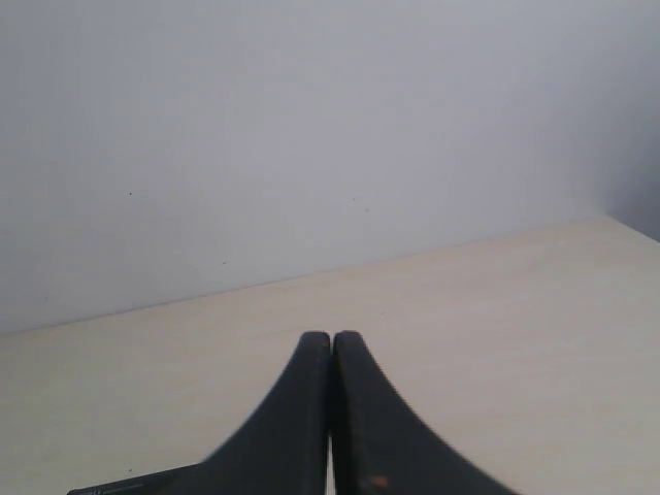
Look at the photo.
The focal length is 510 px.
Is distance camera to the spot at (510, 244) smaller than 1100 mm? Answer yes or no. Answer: Yes.
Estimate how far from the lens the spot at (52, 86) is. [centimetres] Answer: Approximately 65.7 cm.
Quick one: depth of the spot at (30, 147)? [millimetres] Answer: Approximately 690 mm.
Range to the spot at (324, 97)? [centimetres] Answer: Approximately 67.1 cm.
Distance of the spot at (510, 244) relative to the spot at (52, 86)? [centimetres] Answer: Approximately 64.7 cm.
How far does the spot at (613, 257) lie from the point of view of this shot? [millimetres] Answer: Approximately 630 mm.
